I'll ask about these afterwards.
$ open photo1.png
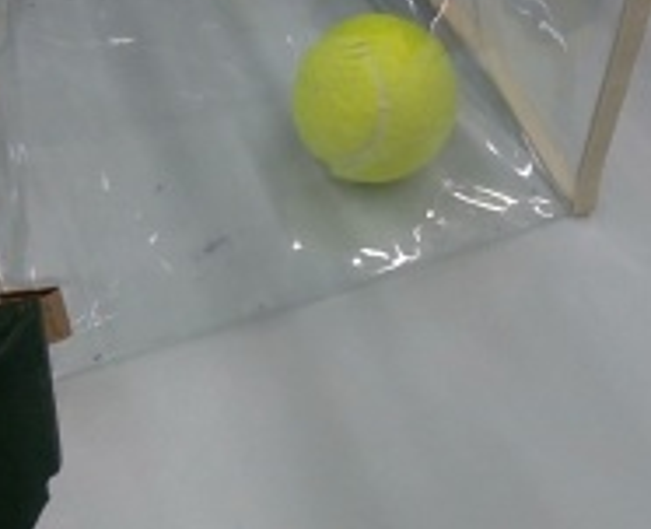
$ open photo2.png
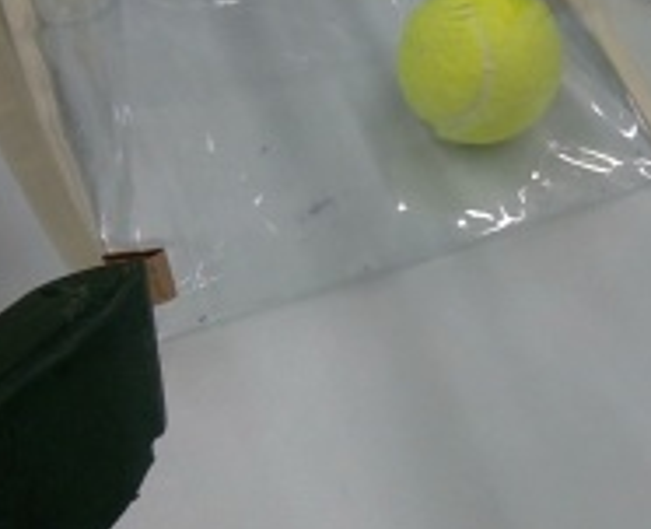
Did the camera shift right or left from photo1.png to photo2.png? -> left
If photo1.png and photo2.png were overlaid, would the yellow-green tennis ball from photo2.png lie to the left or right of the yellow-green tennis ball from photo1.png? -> right
